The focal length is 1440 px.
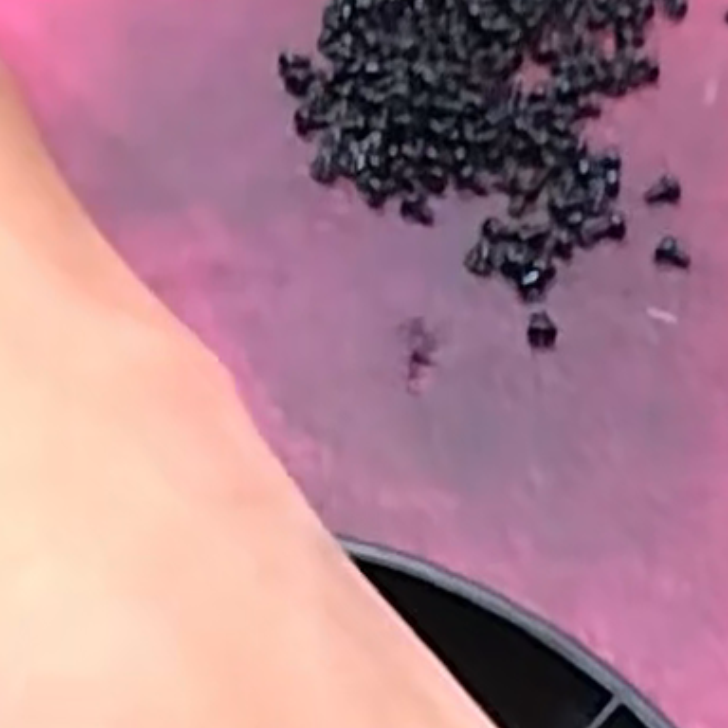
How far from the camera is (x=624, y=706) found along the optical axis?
0.183m

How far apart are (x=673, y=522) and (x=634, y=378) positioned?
0.027 metres

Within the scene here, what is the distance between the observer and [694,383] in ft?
0.840

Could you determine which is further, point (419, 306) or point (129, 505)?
point (419, 306)

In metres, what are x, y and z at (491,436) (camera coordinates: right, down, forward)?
(0.021, 0.012, 0.247)

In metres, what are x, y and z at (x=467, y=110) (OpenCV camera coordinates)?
(0.020, -0.049, 0.276)

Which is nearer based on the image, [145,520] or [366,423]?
[145,520]

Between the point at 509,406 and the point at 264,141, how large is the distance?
71mm

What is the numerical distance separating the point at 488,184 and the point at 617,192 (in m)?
0.024

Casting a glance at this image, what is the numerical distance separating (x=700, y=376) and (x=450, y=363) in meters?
0.043

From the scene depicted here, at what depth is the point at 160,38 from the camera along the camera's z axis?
289mm

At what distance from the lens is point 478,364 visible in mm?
256

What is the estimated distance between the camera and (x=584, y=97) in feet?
0.931

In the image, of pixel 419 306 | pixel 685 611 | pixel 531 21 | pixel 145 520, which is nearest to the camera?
pixel 145 520

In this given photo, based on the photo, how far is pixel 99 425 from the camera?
0.522 ft

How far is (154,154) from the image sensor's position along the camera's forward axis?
0.895 ft

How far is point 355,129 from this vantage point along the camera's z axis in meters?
0.275

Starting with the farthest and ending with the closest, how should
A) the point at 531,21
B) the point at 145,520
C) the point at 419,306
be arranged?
the point at 531,21
the point at 419,306
the point at 145,520

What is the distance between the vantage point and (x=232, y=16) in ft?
0.961

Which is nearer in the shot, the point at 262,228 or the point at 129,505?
the point at 129,505

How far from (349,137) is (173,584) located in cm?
14.5

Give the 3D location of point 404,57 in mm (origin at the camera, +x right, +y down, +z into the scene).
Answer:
(8, -60, 281)
